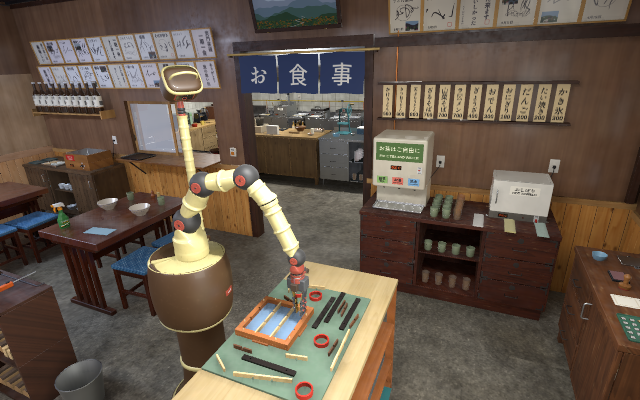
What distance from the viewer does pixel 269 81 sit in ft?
12.067

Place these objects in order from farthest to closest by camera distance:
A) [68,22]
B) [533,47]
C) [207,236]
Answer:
[68,22] > [533,47] > [207,236]

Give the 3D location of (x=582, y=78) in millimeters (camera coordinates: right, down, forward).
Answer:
(1937, -897, 2702)

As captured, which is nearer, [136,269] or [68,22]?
[136,269]

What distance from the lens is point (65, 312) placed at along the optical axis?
126.62 inches

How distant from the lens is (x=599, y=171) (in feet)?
9.370

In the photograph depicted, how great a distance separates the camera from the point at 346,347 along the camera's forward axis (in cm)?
159.0

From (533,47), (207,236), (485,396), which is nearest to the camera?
(207,236)

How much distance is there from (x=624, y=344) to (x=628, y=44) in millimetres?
2098

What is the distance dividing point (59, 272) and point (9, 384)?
1643 mm

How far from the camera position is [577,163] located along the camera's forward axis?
2.897 metres

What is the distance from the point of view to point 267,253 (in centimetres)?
409.9

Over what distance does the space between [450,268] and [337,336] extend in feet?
6.999

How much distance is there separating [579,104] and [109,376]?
393.5 cm

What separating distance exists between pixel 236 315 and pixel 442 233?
199.8 cm

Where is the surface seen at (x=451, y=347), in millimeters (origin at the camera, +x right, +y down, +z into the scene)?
(967, 1084, 2691)

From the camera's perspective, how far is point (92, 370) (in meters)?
2.409

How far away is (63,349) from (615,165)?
414.7 cm

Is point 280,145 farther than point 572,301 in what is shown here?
Yes

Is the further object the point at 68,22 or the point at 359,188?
the point at 359,188

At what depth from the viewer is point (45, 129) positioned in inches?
213.05

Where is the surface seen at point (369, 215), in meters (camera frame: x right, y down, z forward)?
(0.424, 0.133, 3.137)

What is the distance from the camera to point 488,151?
312.6cm
